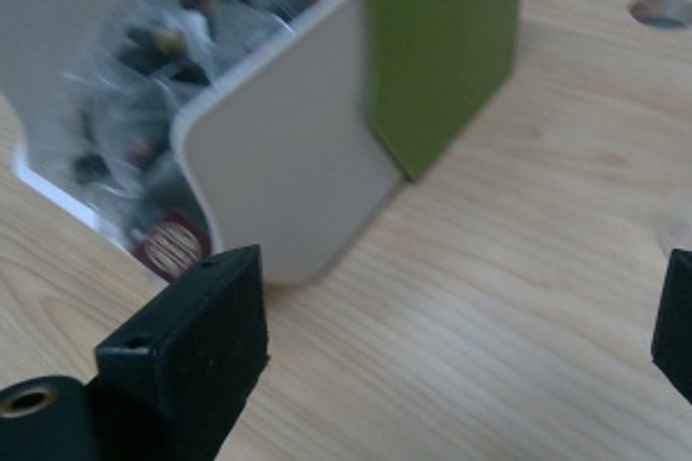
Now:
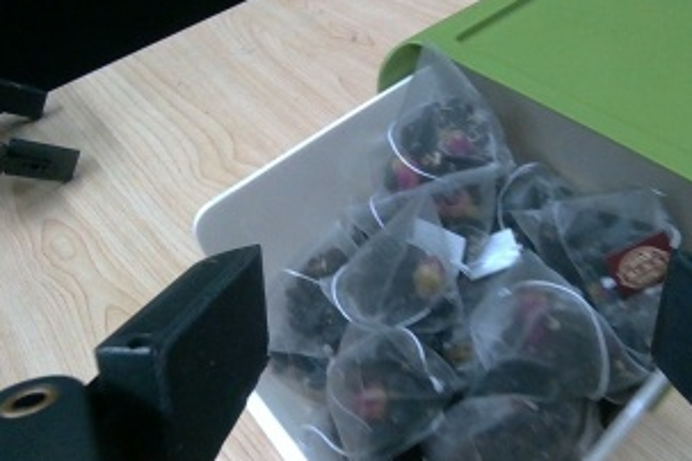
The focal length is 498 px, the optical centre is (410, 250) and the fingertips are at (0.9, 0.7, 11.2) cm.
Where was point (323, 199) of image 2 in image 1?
[85, 15]
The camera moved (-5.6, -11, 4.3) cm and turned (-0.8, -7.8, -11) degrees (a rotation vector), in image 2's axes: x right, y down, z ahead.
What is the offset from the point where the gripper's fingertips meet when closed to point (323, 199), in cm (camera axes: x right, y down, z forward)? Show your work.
In image 1: (85, 15)
Lens distortion: small
Without the rotation = (85, 15) rotated by (0.8, 7.8, 11) degrees = (219, -25)
Shift in y = -25 − 199 = -224 px
Pixels from centre = -25 − 250 = -275 px
Depth = (focal length × move down − pixels from centre × move ahead) ÷ shift = (498 × (-11) − (-275) × 4.3) ÷ (-224) = (-5478 − (-1182.5)) ÷ (-224) = -4295.5 ÷ (-224) = 19.2 cm
Right of the camera = (x − centre x) × depth ÷ focal length = (323 − 410) × 19.2 ÷ 498 = -3.4 cm
Down from the camera = (y − centre y) × depth ÷ focal length = (199 − 250) × 19.2 ÷ 498 = -2.0 cm
Offset = (right, down, depth) − fingertips = (-3.4, -2.0, 19.2) − (0.9, 0.7, 11.2) = (-4.3, -2.7, 8.0) cm
If I closed now, would that point be between the fingertips? no
